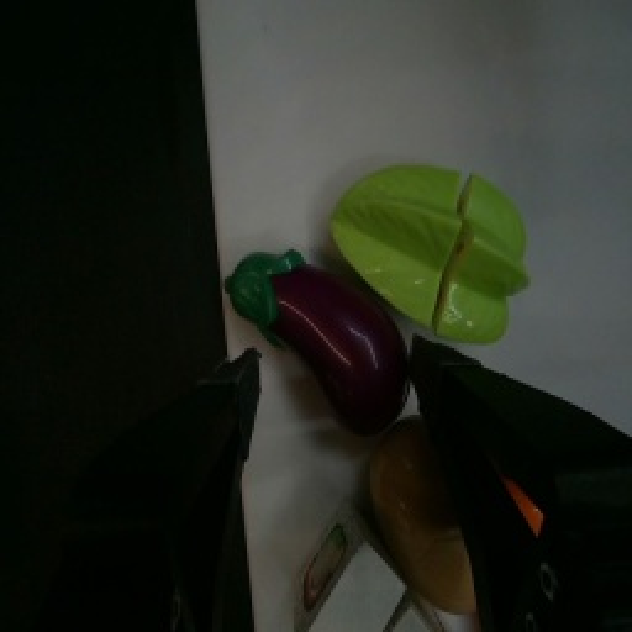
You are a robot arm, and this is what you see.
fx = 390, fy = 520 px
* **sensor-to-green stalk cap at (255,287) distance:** 5.6 inches.
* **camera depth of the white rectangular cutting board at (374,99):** 6.9 inches.
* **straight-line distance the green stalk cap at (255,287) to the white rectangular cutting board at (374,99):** 3.5 inches.
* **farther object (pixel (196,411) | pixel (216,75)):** Pixel (216,75).
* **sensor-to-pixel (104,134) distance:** 6.4 inches.
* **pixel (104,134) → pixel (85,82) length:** 0.8 inches.
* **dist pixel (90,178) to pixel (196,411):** 4.3 inches.
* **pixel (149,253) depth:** 6.4 inches.
